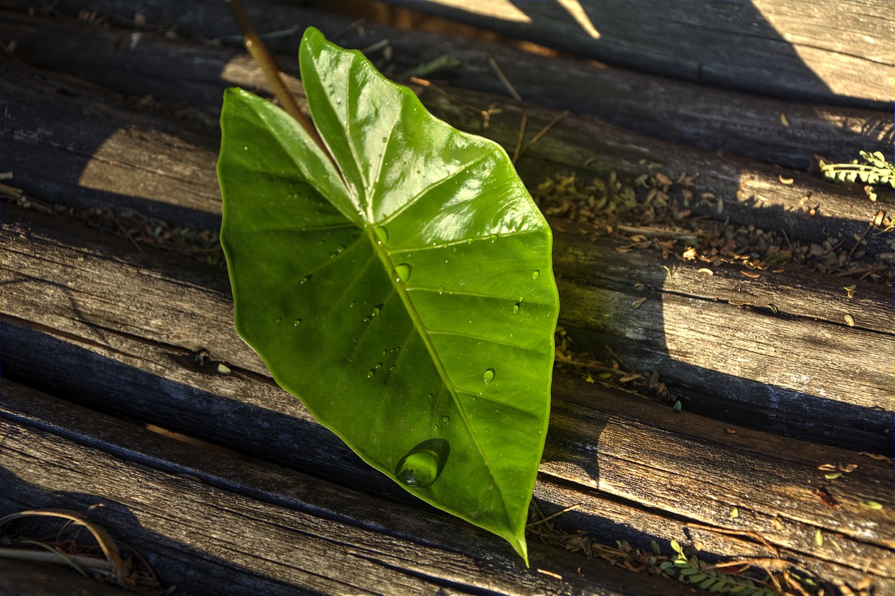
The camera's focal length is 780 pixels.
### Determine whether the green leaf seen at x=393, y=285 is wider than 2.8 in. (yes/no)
yes

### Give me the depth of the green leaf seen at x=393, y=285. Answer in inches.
9.8 in

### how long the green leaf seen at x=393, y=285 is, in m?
0.173 m

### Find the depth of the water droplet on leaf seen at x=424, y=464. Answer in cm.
22.4 cm

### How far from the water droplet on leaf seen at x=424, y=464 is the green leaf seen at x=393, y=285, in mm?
58 mm

